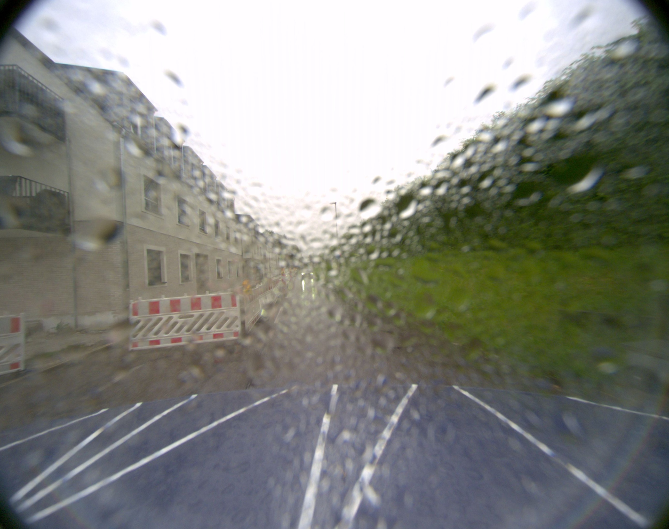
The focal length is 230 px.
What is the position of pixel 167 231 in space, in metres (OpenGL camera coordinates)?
(-7.49, 1.58, -10.46)

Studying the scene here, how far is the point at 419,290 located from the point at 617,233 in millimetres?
4829

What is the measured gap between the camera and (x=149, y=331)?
7.47 metres

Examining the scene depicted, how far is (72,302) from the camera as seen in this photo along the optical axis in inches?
278

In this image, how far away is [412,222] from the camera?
1320 cm

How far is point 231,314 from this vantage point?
465 centimetres

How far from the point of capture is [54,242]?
7134 mm

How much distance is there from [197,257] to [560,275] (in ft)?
54.6

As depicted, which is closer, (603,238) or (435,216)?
(603,238)

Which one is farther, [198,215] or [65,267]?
[198,215]

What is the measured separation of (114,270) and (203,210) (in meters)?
7.99

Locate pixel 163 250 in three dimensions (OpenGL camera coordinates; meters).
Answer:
(-7.37, 0.71, -10.03)

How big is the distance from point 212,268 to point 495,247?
1550cm

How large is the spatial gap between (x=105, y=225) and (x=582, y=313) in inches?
475

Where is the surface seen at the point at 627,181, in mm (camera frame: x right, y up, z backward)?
(6291, 1847, -5062)

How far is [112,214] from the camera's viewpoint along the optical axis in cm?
740

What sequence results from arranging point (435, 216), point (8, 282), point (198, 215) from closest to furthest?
point (8, 282)
point (435, 216)
point (198, 215)

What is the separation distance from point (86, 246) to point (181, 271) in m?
4.61

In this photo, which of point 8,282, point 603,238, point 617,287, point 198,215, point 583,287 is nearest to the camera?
point 617,287

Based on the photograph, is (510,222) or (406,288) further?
(406,288)

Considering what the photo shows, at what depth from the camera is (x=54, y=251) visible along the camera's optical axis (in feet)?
23.5

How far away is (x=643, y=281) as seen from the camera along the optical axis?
4002 millimetres

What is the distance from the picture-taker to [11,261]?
22.9 feet
